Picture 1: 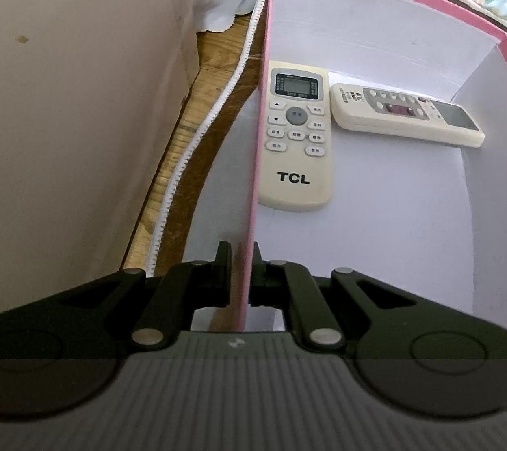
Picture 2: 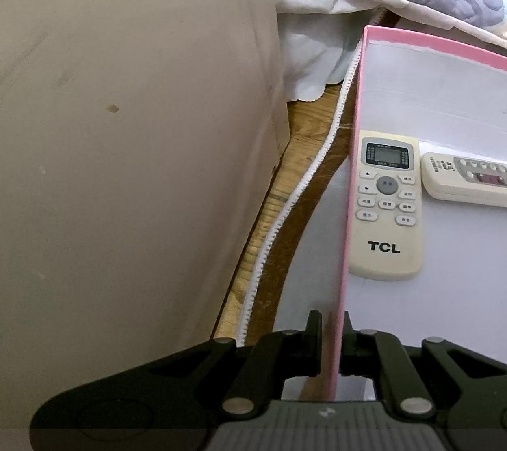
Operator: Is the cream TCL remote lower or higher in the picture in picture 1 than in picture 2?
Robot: Higher
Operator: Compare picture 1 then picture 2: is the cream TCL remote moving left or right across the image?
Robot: Right
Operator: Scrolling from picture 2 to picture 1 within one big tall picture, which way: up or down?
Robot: Down
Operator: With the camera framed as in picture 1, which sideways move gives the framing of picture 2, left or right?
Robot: Left
